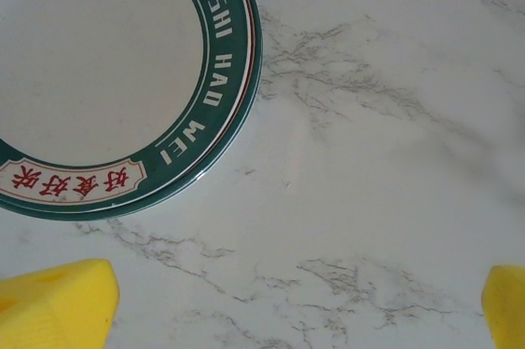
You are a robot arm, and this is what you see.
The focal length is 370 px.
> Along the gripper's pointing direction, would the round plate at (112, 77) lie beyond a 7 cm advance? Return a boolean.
True
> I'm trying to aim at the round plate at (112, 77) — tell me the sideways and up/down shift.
Left by 11.0 cm; up by 1.5 cm.
